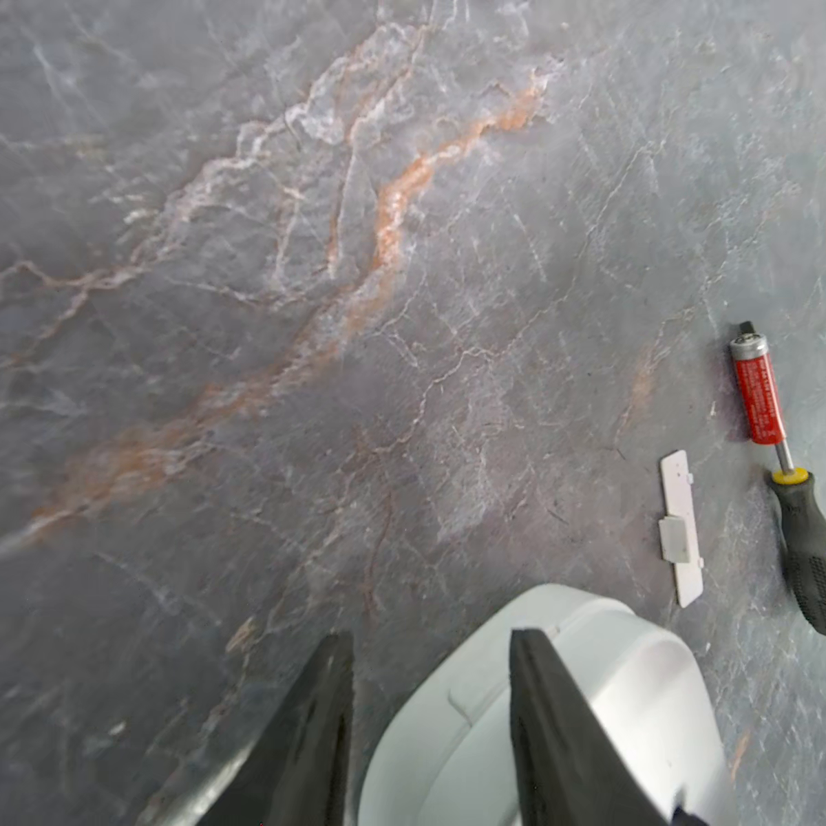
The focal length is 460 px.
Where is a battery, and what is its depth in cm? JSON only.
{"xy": [760, 389], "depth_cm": 20.9}
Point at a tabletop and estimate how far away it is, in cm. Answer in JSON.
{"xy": [114, 465], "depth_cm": 8.5}
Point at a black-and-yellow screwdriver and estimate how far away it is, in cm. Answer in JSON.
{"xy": [815, 565], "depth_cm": 22.5}
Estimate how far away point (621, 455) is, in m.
0.168
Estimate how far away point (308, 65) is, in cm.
10.7
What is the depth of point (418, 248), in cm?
12.2
